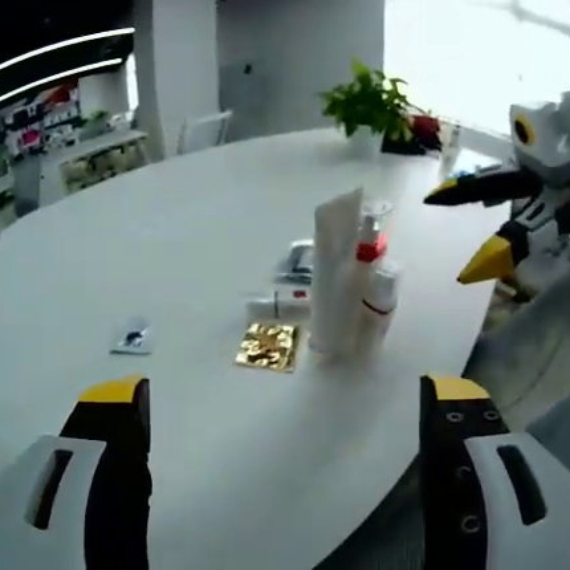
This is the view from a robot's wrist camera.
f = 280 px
Q: Putting the gold foil sachet at (267, 347) into the spot the smaller white bottle at (378, 304) currently occupies means moving it which way in the image, left or right?
A: Right
Q: Which way should I push the potted plant to get it farther from the gold foil sachet at (267, 347): right or left, from the camera's view?
A: Right
Q: If you slide a sheet of paper down over the printed photo from its top edge, which of the smaller white bottle at (378, 304) or the potted plant gets hidden first?
A: The potted plant
Q: If someone said the potted plant is nearer the camera than the gold foil sachet at (267, 347), would they be wrong or right?
A: Wrong
Q: To make the potted plant as far from the camera as the smaller white bottle at (378, 304), which way would the potted plant need to move, away from the camera or toward the camera?
A: Toward the camera
